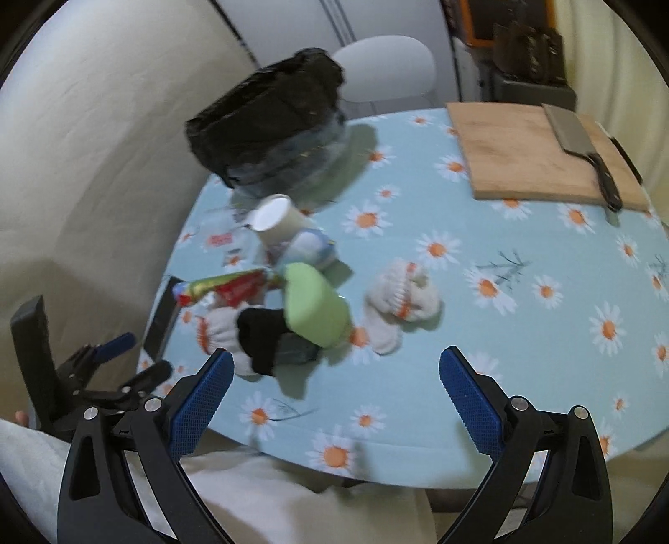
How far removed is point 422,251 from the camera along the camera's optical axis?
0.288 meters

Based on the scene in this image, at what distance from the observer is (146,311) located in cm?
46.1

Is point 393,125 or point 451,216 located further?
point 393,125

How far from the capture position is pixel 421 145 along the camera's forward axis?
1.203 feet

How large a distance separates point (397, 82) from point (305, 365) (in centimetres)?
99.0

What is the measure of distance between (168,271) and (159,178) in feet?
0.775

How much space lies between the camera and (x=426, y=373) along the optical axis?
23.0cm

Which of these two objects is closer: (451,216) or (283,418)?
(283,418)

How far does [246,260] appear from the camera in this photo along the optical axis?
39.1cm

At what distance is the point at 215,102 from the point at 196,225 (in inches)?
10.62

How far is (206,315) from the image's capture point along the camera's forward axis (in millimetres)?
280

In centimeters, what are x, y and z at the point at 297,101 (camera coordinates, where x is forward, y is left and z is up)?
(26.1, 4.4, 21.8)

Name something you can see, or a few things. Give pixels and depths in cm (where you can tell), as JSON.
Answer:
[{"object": "cleaver", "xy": [581, 146]}, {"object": "white chair", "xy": [385, 67], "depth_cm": 69.5}, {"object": "wooden cutting board", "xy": [539, 154]}]

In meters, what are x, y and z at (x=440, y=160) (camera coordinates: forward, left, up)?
(0.338, -0.162, 0.178)

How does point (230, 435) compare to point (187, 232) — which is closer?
point (230, 435)

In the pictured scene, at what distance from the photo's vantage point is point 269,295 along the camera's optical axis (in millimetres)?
342

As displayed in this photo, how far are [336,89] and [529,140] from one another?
31.0 cm

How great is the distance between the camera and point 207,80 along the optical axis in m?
0.564
